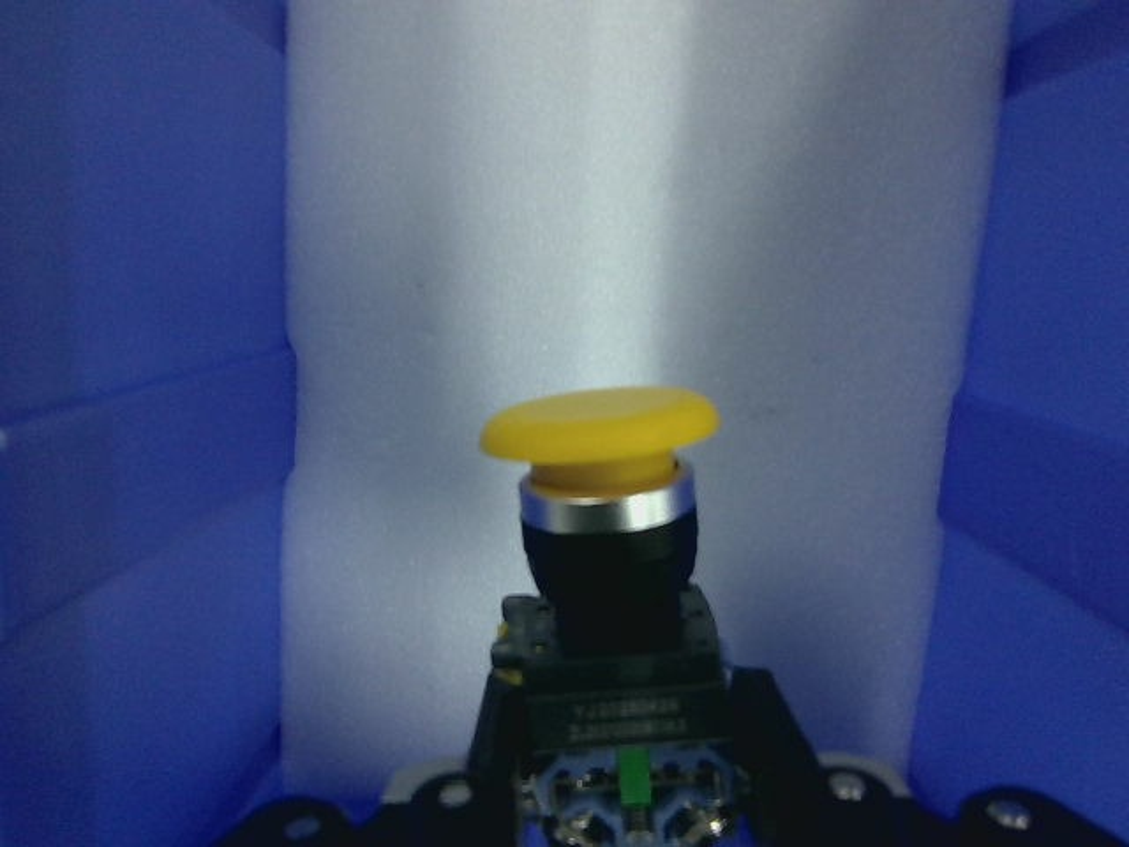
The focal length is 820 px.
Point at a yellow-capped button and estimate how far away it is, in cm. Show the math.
Position in the image: (605, 440)
Edge pixels: (482, 449), (711, 433)
Size in pixels = sqrt((711 - 482)^2 + (449 - 433)^2) = 230 px
True size: about 4.1 cm
Depth = focal length * true size / size in pixels = 820 * 4.1 / 230 = 14.6 cm
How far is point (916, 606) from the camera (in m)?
0.217
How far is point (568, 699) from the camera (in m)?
0.135
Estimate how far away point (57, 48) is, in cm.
11.5
